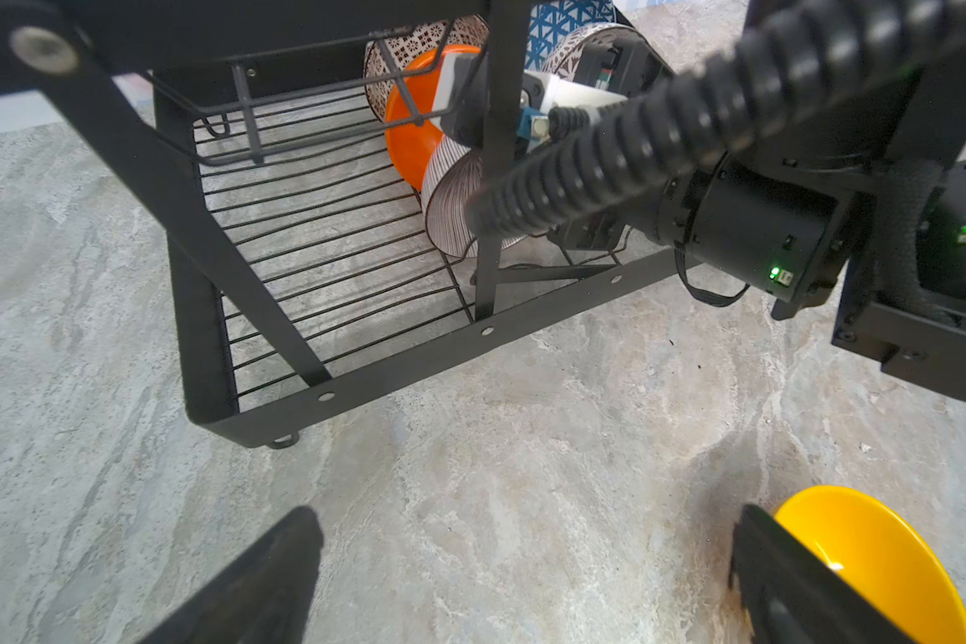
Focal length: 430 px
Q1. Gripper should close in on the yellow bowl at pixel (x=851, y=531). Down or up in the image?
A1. down

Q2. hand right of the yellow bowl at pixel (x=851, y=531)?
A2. no

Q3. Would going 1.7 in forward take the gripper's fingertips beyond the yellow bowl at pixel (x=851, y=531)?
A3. no

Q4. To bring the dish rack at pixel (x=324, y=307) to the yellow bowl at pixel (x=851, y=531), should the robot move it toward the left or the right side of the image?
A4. right

